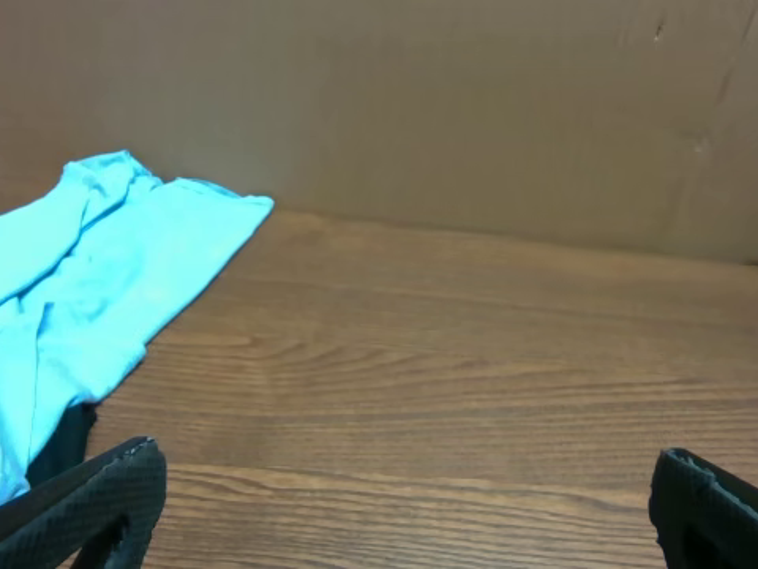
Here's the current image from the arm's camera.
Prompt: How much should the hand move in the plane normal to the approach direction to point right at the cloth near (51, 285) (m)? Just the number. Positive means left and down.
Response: [+0.273, +0.096]

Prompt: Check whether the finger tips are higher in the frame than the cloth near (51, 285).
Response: no

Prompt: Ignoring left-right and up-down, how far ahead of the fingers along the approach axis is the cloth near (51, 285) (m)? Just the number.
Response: 0.273

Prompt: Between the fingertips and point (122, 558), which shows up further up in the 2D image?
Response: the fingertips

